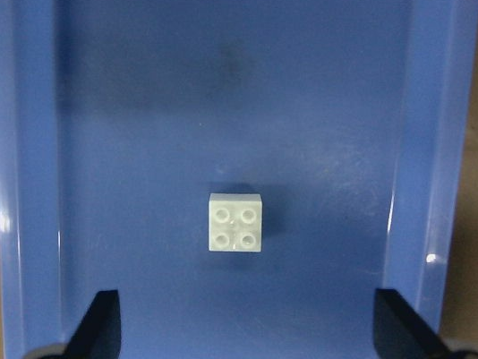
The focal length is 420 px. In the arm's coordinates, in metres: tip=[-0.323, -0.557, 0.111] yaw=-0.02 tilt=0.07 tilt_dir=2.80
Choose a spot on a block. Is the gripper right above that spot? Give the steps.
Block: pixel (234, 213)
Spot straight below the gripper: (247, 227)
Offset right in the picture ~ -0.008 m
Offset up in the picture ~ 0.009 m
Picture right, in the arm's axes = (cos(yaw), sin(yaw)) = (cos(-0.02), sin(-0.02)) = (1.000, -0.020)
Picture up, in the arm's axes = (-sin(yaw), cos(yaw)) = (0.020, 1.000)
Move = offset right * picture right + offset up * picture up = -0.008 * (1.000, -0.020) + 0.009 * (0.020, 1.000) = (-0.008, 0.009) m
Goal = tip + move = (-0.323, -0.557) + (-0.008, 0.009) = (-0.331, -0.548) m
Distance to move = sqrt((-0.008)**2 + 0.009**2) = 0.012 m
Lined up (within 0.02 m)? 0.012 < 0.02, so yes
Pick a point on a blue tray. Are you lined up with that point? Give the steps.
Blue tray: pixel (174, 67)
Spot straight below the gripper: (247, 227)
Offset right in the picture ~ -0.044 m
Offset up in the picture ~ 0.098 m
Picture right, in the arm's axes = (cos(yaw), sin(yaw)) = (cos(-0.02), sin(-0.02)) = (1.000, -0.020)
Picture up, in the arm's axes = (-sin(yaw), cos(yaw)) = (0.020, 1.000)
Move = offset right * picture right + offset up * picture up = -0.044 * (1.000, -0.020) + 0.098 * (0.020, 1.000) = (-0.042, 0.099) m
Goal = tip + move = (-0.323, -0.557) + (-0.042, 0.099) = (-0.365, -0.458) m
Distance to move = sqrt((-0.042)**2 + 0.099**2) = 0.108 m
Lined up (within 0.02 m)? 0.108 >= 0.02, so no
